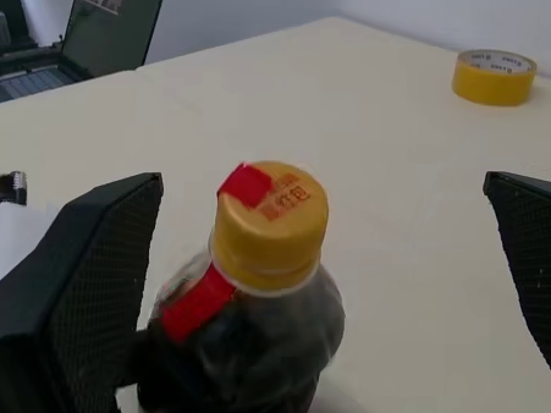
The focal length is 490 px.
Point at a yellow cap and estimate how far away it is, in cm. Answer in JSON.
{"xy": [265, 246], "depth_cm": 11.8}
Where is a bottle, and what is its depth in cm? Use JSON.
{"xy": [247, 324], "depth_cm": 13.4}
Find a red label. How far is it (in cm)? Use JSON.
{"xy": [211, 293], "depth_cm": 13.4}
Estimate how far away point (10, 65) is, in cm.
91.1
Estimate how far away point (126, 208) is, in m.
0.08
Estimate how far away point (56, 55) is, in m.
1.01
